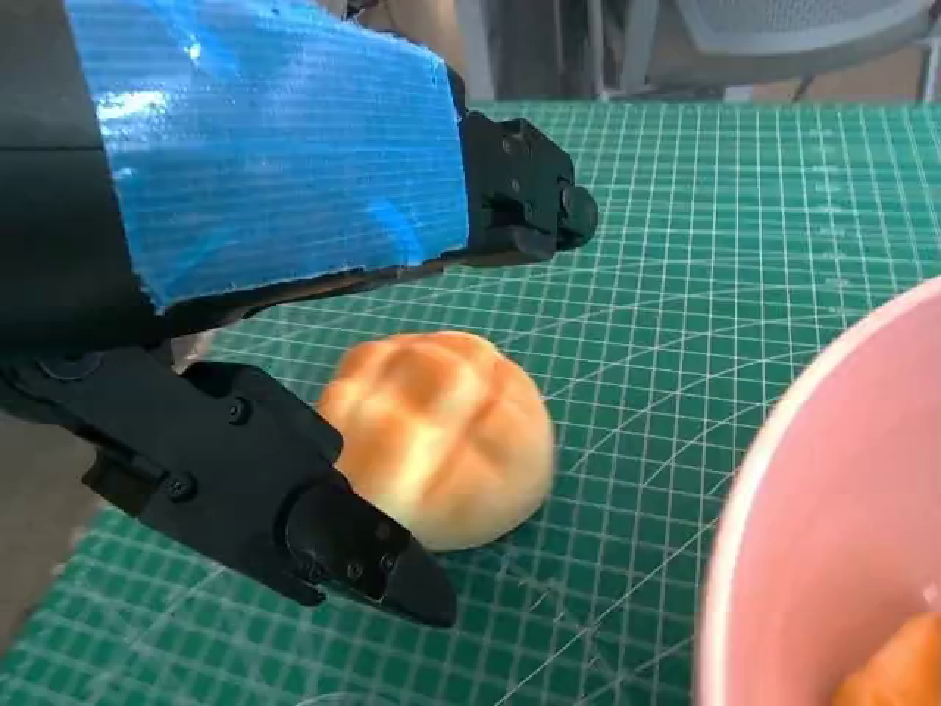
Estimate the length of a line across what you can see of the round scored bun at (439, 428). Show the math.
Actual size ≈ 7.0 cm
Edges: (408, 333), (478, 546)
Size in the image = sqrt((478 - 408)^2 + (546 - 333)^2) = 224 px
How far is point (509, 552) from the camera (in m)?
0.183
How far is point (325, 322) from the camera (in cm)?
25.8
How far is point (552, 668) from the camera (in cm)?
16.2
